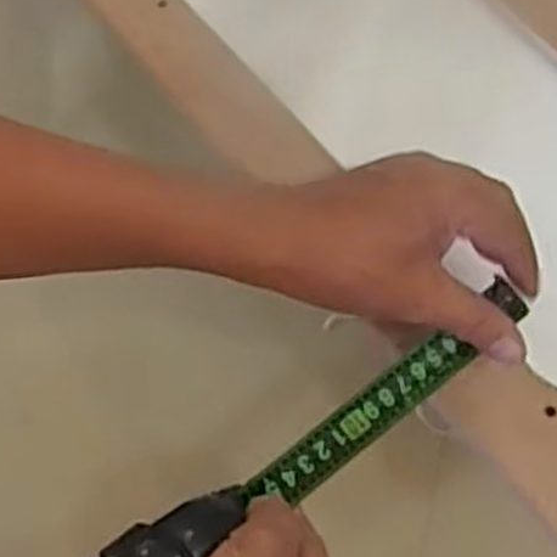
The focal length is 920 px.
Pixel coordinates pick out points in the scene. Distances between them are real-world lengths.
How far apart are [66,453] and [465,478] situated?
0.335m

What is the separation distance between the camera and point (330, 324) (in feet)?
2.541

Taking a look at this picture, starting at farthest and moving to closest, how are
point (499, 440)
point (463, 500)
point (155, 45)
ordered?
point (463, 500) > point (155, 45) > point (499, 440)

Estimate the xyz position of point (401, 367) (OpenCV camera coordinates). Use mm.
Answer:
(58, 42, 447)

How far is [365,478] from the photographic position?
756mm

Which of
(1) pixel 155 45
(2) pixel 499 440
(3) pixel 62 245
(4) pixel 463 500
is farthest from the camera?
(4) pixel 463 500

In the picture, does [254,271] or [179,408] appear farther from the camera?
[179,408]

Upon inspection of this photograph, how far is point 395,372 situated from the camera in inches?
17.56

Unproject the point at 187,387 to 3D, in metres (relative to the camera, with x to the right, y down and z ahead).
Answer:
(-0.079, 0.093, 0.805)

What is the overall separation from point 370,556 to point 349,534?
0.022 meters

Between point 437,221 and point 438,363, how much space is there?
7.8 cm

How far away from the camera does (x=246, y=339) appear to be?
79.4cm

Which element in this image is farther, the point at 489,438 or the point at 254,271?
the point at 489,438

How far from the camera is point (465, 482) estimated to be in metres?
0.740

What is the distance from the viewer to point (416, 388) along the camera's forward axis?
446 millimetres

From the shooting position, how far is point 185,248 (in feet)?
1.287

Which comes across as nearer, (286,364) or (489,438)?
(489,438)

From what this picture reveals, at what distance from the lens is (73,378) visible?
0.810 meters

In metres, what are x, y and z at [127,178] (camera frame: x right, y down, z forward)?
(-0.062, -0.041, 0.371)

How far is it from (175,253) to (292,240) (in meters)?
0.051

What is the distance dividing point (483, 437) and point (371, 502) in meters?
0.294

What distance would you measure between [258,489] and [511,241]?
0.163m

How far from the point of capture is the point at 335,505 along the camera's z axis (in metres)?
0.755
